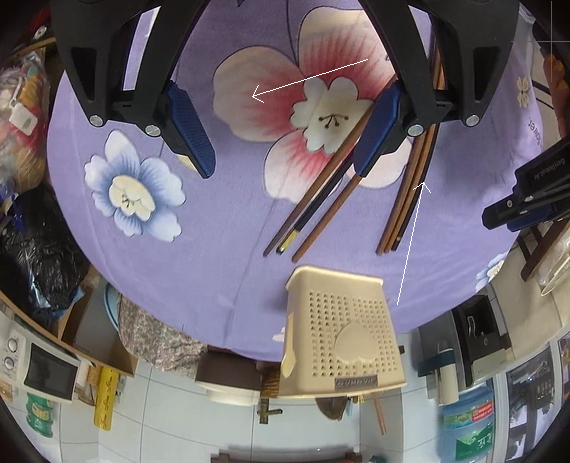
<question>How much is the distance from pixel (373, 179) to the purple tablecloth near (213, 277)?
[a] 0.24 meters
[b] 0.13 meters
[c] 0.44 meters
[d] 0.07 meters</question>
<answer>a</answer>
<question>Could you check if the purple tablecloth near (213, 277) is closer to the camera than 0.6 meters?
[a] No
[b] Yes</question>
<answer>b</answer>
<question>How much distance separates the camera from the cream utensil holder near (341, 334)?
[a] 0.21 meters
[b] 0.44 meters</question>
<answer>a</answer>
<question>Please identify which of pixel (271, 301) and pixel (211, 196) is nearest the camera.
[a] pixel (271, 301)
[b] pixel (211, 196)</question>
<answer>b</answer>
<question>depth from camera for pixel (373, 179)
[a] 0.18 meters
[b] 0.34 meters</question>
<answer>a</answer>
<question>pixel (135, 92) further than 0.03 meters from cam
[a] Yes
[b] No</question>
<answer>a</answer>
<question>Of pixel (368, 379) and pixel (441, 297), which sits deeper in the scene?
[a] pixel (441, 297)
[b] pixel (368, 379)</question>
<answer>a</answer>
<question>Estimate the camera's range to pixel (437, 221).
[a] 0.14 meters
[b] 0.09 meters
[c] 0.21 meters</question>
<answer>c</answer>
